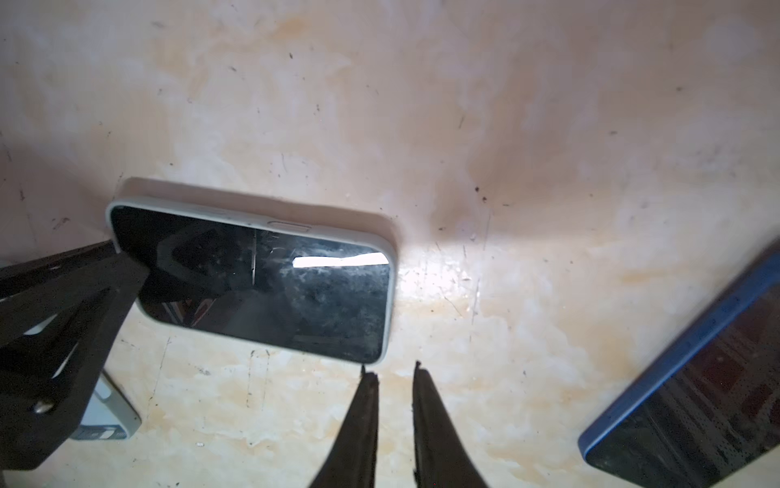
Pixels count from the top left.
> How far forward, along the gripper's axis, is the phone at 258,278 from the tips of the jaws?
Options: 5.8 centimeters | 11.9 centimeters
5.8 centimeters
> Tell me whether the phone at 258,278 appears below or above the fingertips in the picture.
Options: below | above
above
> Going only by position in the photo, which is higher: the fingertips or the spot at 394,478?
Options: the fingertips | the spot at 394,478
the fingertips
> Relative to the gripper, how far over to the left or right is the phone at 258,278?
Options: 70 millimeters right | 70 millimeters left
70 millimeters left
